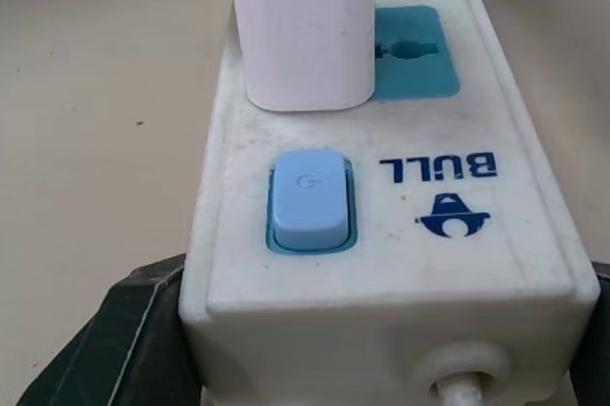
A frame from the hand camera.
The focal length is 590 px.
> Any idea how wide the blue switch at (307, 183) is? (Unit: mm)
about 11 mm
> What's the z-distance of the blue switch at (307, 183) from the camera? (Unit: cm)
about 8.5 cm
